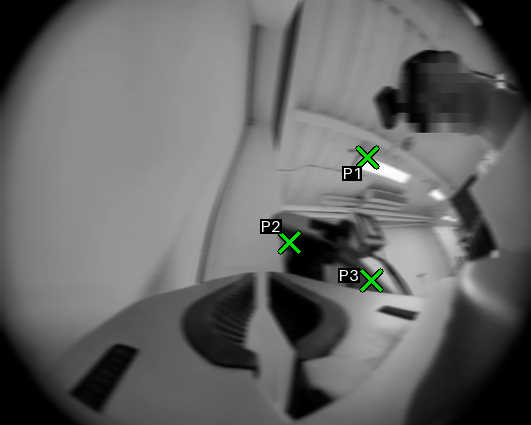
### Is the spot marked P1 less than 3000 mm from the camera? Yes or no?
Yes.

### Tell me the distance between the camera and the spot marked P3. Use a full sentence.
The spot marked P3 appears at a camera distance of 158 mm.

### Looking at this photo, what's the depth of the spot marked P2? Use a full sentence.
Judging by eye, the spot marked P2 is 216 mm from the camera.

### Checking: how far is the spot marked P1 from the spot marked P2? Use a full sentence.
In the real scene, the spot marked P1 and the spot marked P2 are separated by 1697 mm, point to point.

